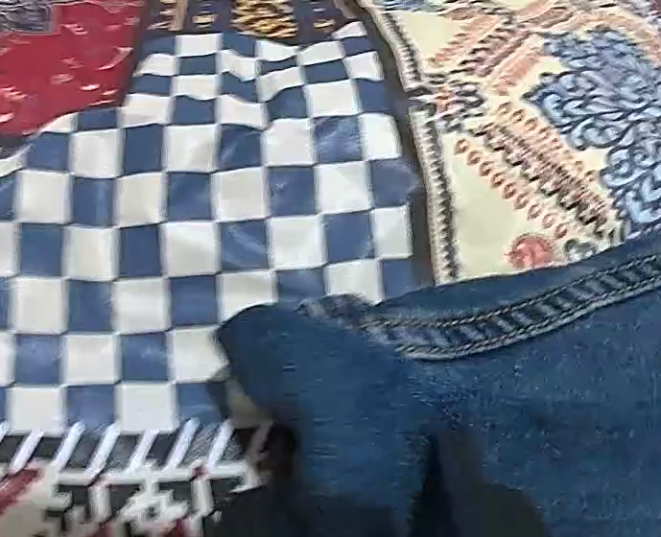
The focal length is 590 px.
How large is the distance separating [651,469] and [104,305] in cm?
14.4

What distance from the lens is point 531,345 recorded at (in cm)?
13.4

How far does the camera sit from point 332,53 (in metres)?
0.192

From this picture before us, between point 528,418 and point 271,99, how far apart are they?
0.120m

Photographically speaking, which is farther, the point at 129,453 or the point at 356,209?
the point at 356,209

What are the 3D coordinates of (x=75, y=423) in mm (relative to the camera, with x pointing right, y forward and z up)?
(-66, 137, -39)

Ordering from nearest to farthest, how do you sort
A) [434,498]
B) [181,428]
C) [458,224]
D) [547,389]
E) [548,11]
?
1. [434,498]
2. [547,389]
3. [181,428]
4. [458,224]
5. [548,11]

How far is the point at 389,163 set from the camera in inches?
6.84

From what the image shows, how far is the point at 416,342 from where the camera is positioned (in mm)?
139

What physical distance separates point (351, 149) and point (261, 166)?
27 millimetres

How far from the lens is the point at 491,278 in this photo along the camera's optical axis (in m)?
0.158

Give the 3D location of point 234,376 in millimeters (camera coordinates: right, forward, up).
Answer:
(-25, 147, -27)

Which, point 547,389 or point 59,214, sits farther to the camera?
point 59,214

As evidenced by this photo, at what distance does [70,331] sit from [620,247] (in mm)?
158

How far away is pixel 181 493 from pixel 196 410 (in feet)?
0.074

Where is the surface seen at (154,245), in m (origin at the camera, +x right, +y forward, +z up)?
(-0.049, 0.159, 0.007)

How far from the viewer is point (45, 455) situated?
129 mm

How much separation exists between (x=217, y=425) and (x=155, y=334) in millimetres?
30

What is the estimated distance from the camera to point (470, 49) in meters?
0.198

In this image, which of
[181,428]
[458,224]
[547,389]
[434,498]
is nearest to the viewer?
[434,498]

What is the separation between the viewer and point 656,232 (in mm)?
166

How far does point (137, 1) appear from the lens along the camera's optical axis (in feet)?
0.790

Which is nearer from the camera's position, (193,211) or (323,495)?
(323,495)
